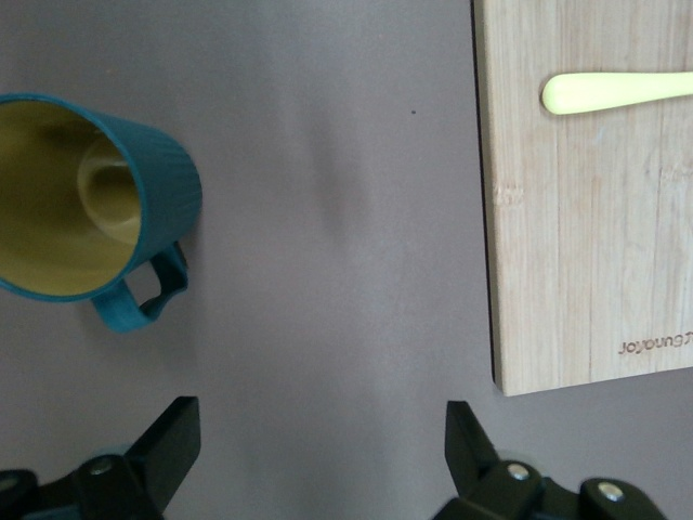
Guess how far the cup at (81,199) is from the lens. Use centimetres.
25.0 cm
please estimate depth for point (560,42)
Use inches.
9.5 in
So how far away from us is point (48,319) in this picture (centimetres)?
27.5 cm
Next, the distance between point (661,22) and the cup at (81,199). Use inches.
14.1 in
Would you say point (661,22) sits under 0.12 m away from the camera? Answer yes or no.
No
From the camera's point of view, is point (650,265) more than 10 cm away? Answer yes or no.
Yes
